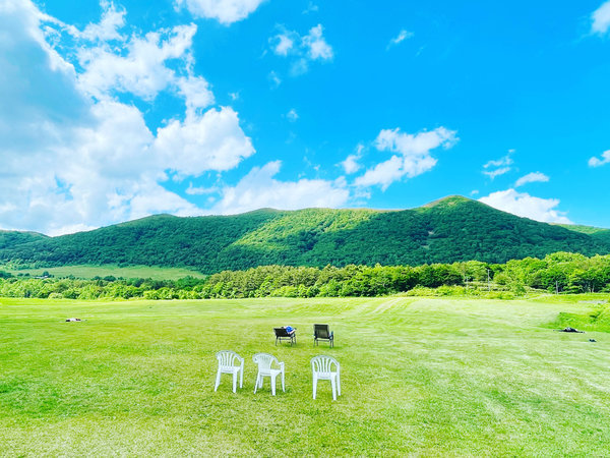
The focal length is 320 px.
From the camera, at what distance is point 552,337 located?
21.4 m

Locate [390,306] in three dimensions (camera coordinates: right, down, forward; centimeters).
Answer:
(1344, 1217, 5012)

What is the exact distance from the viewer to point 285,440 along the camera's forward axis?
652cm

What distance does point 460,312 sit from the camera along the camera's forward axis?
40.2 m

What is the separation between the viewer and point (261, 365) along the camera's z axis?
31.2 feet

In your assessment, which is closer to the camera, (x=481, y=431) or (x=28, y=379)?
(x=481, y=431)

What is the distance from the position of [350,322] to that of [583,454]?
25.6 metres

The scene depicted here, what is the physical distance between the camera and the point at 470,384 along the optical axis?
10.5 metres

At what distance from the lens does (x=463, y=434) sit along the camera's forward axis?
7.04 m

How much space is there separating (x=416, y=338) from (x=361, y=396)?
483 inches

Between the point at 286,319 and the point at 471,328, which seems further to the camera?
the point at 286,319

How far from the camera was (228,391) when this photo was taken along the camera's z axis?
31.1 ft

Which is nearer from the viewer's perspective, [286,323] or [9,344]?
[9,344]

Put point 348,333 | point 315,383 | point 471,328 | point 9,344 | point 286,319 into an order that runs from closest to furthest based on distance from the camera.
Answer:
point 315,383, point 9,344, point 348,333, point 471,328, point 286,319

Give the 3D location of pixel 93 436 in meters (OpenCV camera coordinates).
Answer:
(-4.26, 4.16, 6.44)

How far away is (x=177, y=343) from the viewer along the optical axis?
634 inches

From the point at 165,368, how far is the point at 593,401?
13486 mm

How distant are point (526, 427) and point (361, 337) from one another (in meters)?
13.1

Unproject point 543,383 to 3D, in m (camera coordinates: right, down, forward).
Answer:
(8.03, 5.19, 10.79)

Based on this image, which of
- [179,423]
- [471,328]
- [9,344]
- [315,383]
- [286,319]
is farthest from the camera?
[286,319]

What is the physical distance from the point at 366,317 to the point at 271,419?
109 feet

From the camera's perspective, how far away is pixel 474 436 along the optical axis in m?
6.98

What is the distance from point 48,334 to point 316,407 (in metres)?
16.9
